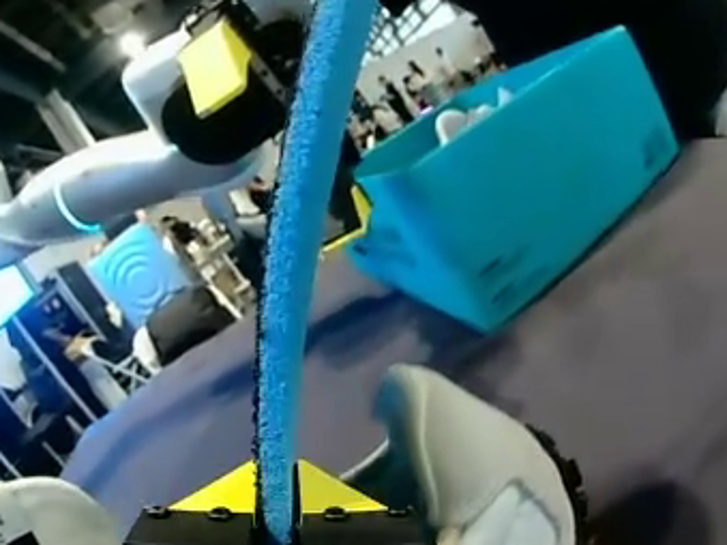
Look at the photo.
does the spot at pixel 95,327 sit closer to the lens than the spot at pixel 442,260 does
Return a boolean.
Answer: False
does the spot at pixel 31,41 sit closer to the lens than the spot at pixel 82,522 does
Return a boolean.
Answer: False
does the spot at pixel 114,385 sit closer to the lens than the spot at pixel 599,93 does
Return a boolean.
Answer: False
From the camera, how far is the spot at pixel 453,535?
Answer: 9.7 cm
